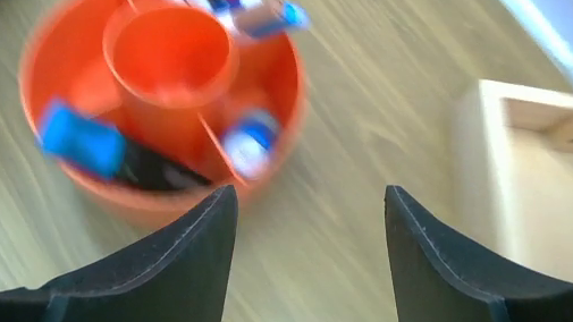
The depth at the blue cap at (x=89, y=143) is 213 millimeters.
Measured sideways from the fingers, the position of the blue cap at (x=89, y=143) is 108 millimeters to the left.
